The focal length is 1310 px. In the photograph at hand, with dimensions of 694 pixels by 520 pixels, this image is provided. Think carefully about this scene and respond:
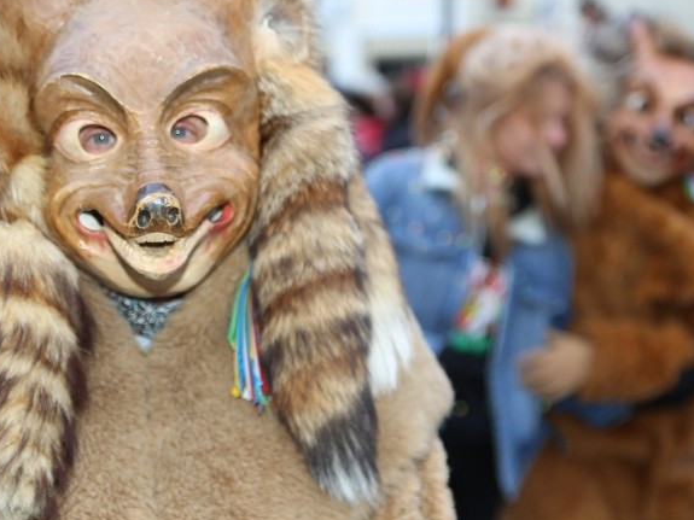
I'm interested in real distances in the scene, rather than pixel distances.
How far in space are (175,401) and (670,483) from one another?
6.67 ft

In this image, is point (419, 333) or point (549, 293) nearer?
point (419, 333)

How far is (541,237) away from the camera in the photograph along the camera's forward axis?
11.3 feet

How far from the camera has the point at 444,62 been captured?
3675 millimetres

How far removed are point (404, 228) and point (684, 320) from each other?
830 mm

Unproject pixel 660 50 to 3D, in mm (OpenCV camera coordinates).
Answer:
(872, -586, 3732)

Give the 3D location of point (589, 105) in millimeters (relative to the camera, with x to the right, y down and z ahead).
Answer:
(639, -408, 3525)

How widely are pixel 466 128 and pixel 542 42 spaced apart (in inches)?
12.5

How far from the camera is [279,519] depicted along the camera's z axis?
1.92 metres

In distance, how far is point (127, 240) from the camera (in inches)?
73.2

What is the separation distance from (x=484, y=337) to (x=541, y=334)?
0.14m

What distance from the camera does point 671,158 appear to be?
3.60 metres

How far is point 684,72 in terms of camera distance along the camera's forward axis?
144 inches

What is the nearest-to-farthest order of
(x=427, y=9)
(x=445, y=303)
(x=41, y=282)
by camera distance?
(x=41, y=282) < (x=445, y=303) < (x=427, y=9)

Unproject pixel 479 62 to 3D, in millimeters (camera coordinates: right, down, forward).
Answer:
(347, -520, 3481)

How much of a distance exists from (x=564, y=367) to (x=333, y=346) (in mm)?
1529

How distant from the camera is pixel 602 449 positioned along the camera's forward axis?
3.58 meters

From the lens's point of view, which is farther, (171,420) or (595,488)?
(595,488)

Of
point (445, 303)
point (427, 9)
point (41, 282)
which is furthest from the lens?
point (427, 9)

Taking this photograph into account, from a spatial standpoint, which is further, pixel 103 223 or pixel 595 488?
pixel 595 488

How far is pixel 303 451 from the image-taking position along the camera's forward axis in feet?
6.30

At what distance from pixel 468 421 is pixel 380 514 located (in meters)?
1.35

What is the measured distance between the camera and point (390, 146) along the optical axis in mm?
8048
